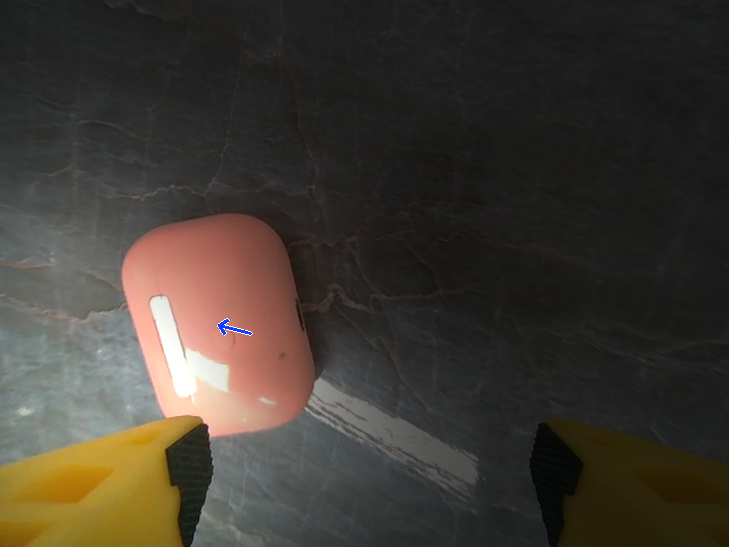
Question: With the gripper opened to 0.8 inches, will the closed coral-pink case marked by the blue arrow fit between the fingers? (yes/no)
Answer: No.

